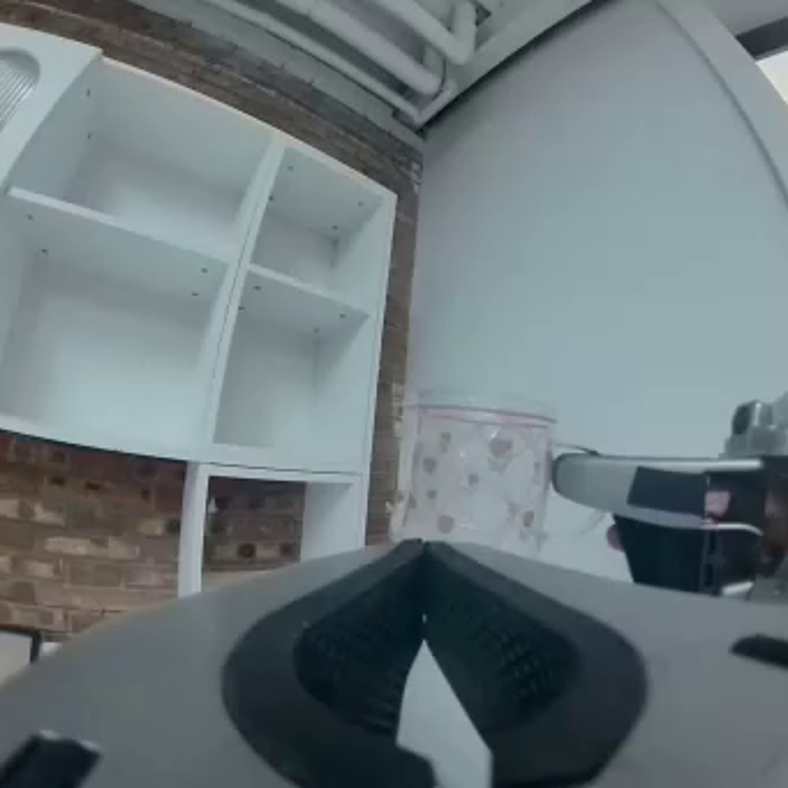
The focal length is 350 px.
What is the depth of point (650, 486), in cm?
14.5
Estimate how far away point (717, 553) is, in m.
0.158
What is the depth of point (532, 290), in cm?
86.9
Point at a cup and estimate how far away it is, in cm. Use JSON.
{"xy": [470, 474], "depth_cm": 16.0}
